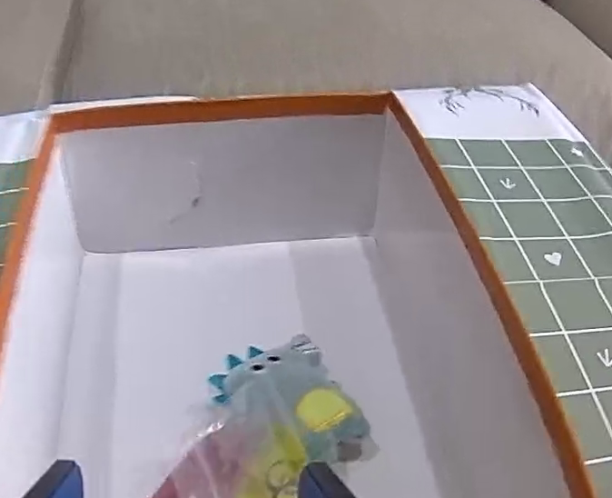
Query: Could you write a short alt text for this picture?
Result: A small plush toy and a clear plastic bag lie inside an open white box with an orange rim.
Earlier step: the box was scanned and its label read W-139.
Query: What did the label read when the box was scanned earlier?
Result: The box's label read W-139.
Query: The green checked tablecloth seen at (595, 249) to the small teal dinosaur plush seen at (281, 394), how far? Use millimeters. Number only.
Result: 288
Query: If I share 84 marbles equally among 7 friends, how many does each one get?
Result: Each friend gets 12 marbles.
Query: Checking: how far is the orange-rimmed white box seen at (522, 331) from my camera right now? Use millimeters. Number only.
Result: 254
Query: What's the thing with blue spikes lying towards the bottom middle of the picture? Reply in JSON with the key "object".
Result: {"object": "dinosaur plush toy"}
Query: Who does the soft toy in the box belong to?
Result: I can't tell who owns it from the photo.
